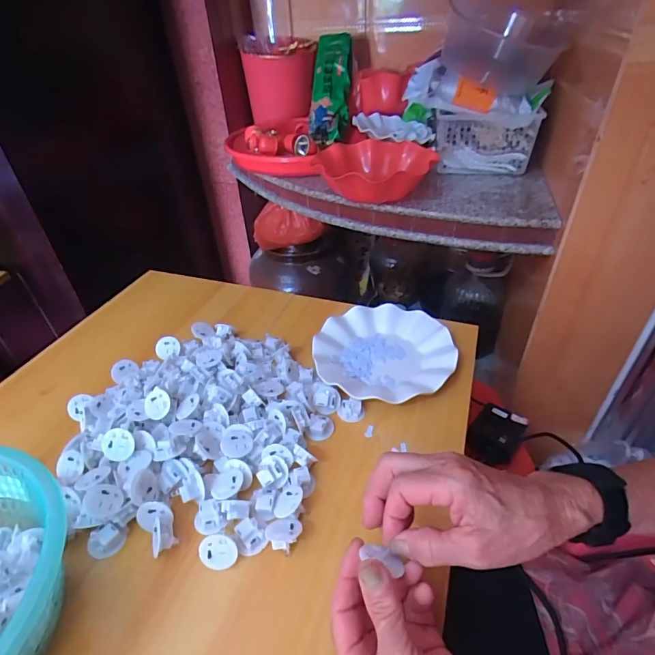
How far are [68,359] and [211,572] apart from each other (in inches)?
16.05

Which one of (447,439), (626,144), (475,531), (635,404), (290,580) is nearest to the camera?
(475,531)

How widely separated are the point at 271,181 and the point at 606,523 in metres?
0.848

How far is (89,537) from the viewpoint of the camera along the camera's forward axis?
38.3 cm

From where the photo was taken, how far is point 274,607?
0.340m

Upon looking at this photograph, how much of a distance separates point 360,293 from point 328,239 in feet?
1.022

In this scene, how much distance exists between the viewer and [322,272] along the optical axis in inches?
45.99

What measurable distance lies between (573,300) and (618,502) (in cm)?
50.9

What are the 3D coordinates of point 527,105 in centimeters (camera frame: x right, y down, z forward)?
(37.4, -41.5, 77.8)

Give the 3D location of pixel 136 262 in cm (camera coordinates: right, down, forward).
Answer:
(-55.9, -19.0, 121.7)

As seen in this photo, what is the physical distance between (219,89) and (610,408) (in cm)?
112.4

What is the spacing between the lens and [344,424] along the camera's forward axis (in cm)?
48.2

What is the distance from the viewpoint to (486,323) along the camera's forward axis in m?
1.132

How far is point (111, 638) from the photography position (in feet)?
1.092

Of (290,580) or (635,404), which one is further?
(635,404)

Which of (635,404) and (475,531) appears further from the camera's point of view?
(635,404)

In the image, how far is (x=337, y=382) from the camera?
0.505m

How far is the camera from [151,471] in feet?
1.332

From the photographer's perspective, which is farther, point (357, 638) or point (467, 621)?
point (467, 621)

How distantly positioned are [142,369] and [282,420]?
21.6 cm

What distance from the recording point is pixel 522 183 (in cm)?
80.8

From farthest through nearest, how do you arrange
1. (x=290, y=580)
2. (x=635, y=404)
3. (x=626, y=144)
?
1. (x=635, y=404)
2. (x=626, y=144)
3. (x=290, y=580)

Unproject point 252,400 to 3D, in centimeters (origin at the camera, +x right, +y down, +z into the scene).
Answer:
(-8.7, 8.4, 47.9)
